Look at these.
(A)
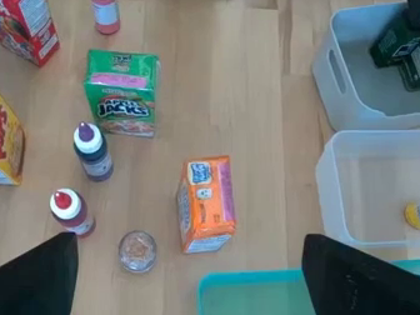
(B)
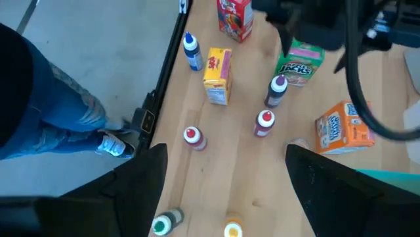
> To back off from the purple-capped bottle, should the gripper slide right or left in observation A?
right
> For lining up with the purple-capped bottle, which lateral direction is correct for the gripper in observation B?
right
